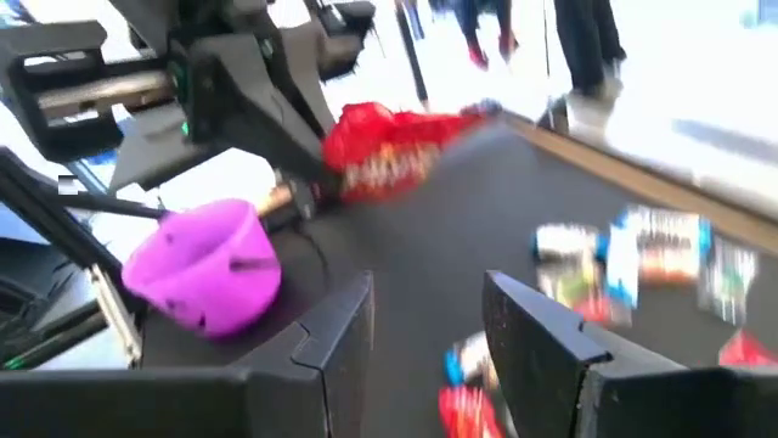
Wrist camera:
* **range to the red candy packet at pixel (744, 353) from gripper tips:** 369 mm.
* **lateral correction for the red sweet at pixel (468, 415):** Right.
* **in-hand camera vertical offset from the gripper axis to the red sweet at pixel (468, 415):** Down: 235 mm.
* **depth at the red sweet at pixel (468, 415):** 354 mm.
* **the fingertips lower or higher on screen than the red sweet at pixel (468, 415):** Higher.
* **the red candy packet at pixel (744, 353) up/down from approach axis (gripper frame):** Down: 165 mm.
